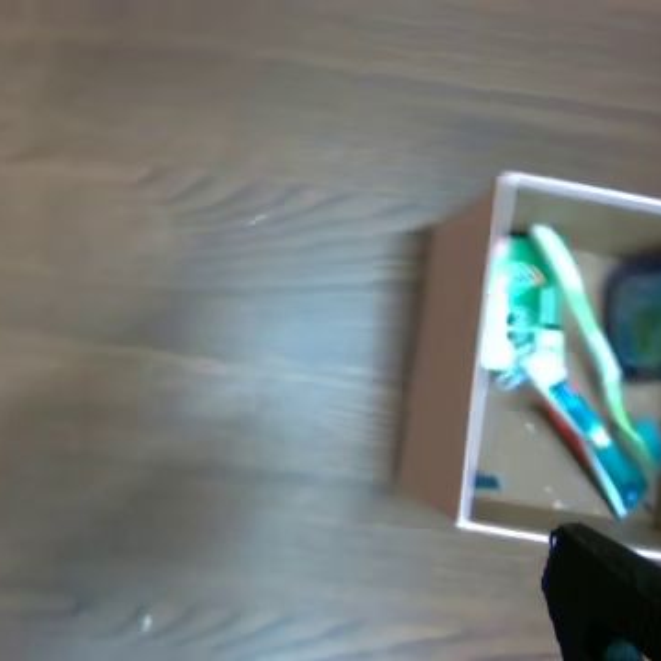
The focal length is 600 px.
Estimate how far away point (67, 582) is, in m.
0.377
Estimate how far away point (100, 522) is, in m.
0.382
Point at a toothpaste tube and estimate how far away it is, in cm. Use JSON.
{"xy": [612, 469], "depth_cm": 38.6}
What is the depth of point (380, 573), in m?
0.393
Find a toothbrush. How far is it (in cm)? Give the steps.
Location: (645, 437)
Edges: (535, 224), (658, 468)
Size in the image = √((658 − 535)² + (468 − 224)²) = 273 px
True size ≈ 18.7 cm
Depth = focal length × true size / size in the image = 600 × 18.7 / 273 = 41.1 cm
